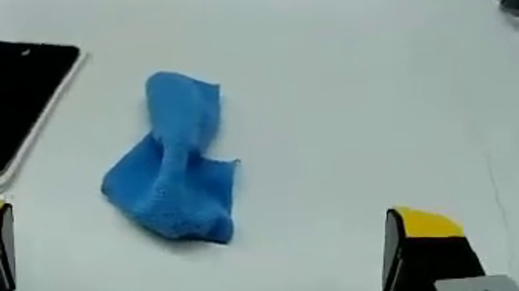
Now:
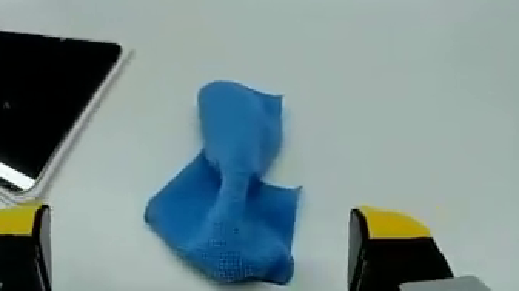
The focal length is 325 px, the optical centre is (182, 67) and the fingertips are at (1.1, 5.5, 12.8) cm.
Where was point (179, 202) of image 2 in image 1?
[130, 175]
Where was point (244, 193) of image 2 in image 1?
[184, 163]
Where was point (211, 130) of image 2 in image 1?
[157, 113]
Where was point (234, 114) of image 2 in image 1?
[176, 100]
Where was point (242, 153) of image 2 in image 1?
[183, 131]
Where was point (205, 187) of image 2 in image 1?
[153, 161]
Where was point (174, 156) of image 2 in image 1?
[126, 137]
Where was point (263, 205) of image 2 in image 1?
[204, 176]
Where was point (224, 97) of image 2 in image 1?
[167, 86]
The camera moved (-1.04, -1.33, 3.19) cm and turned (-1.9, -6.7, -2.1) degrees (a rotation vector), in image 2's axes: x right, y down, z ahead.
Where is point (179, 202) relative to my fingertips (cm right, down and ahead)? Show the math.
Match in image 1: (130, 175)
Lens distortion: too large to triangulate
Estimated depth ≈ 16.4 cm
Right of the camera ≈ -0.2 cm
Down from the camera ≈ 7.3 cm
Offset = (right, down, depth) - fingertips = (-0.2, 7.3, 16.4) - (1.1, 5.5, 12.8) = (-1.3, 1.8, 3.6) cm
Would the fingertips close on that exact spot? no
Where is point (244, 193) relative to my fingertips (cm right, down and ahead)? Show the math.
Match in image 1: (184, 163)
Lens distortion: too large to triangulate
Estimated depth ≈ 14.9 cm
Right of the camera ≈ 3.0 cm
Down from the camera ≈ 6.2 cm
Offset = (right, down, depth) - fingertips = (3.0, 6.2, 14.9) - (1.1, 5.5, 12.8) = (1.9, 0.7, 2.1) cm
Would the fingertips close on that exact spot? no
